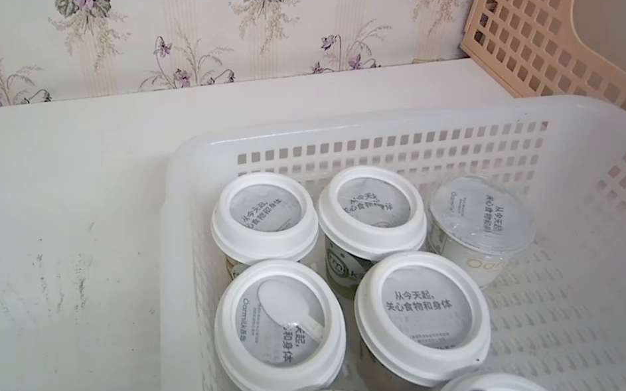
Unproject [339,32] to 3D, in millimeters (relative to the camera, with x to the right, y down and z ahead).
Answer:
(31, -203, 589)

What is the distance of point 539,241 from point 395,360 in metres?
0.23

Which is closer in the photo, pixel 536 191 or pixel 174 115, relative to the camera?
pixel 536 191

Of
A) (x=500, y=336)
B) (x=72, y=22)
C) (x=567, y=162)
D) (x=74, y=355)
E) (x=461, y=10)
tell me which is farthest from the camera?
(x=461, y=10)

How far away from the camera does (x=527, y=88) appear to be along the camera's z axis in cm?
55.6

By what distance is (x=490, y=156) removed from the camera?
0.38m

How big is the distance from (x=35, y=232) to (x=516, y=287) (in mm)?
398

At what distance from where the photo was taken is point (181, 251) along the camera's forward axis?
0.804 ft

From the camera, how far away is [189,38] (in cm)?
52.5

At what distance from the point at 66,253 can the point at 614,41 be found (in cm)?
55.2

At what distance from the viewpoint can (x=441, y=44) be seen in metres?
0.65

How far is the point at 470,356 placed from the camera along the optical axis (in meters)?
0.25

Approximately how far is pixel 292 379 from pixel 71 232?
0.25 metres

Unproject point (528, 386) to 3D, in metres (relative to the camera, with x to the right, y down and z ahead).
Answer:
(0.099, 0.083, 0.239)

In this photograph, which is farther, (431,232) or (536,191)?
(536,191)

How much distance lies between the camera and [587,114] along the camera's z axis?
0.38 metres

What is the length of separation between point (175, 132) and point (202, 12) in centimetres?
15.0

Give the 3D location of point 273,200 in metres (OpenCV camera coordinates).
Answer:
(-0.029, 0.003, 0.304)

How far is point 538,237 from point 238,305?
28.5 cm

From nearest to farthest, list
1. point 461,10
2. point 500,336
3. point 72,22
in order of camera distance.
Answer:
point 500,336 < point 72,22 < point 461,10

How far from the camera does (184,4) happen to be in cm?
49.9

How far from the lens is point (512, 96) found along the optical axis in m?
0.58

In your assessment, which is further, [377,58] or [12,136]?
[377,58]
